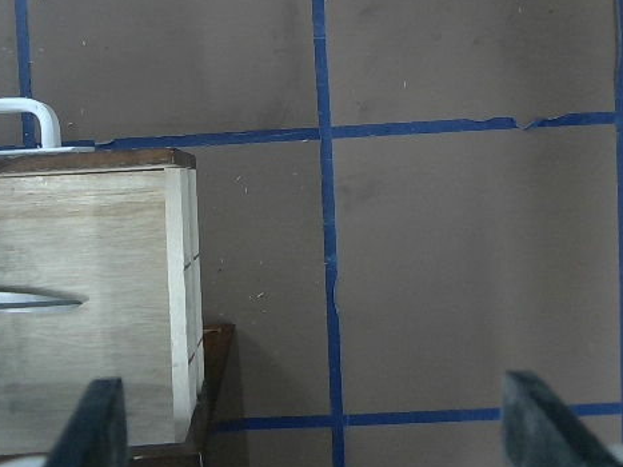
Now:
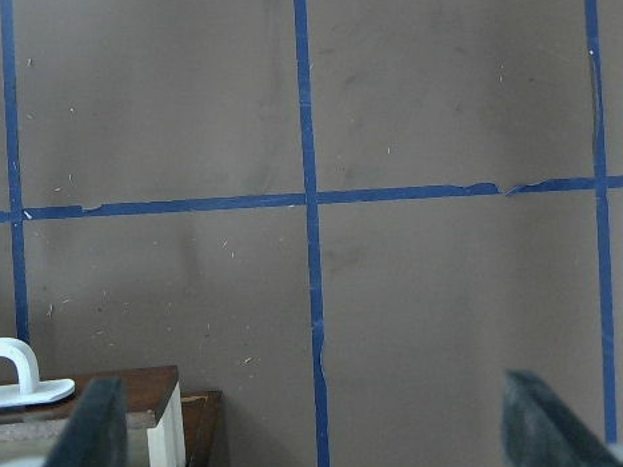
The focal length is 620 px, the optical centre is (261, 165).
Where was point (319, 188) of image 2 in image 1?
[333, 123]
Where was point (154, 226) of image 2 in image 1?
hidden
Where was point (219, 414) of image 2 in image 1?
[232, 348]
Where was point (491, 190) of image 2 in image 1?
[509, 124]
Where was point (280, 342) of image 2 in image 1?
[293, 277]
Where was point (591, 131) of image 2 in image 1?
[613, 64]
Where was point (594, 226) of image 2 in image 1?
[614, 161]
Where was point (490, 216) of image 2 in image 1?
[507, 151]
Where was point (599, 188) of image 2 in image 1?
[620, 123]
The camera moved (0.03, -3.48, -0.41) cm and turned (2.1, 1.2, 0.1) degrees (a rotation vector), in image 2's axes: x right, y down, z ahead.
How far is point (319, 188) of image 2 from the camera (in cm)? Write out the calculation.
Same point in image 1: (333, 123)
Lens distortion: small
Without the rotation = (333, 123) rotated by (-2.1, -1.2, -0.1) degrees = (320, 146)
Disparity in y = 146 - 188 = -42 px
Pixels from centre = 146 - 165 = -19 px
Depth = (focal length × move down - pixels from centre × move ahead) / disparity = (620 × (-3.48) - (-19) × (-0.41)) / (-42) = (-2157.6 - 7.79) / (-42) = -2165.39 / (-42) = 51.6 cm
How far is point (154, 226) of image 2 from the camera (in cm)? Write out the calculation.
Same point in image 1: hidden, so can't triangulate
Depth ≈ 51.2 cm
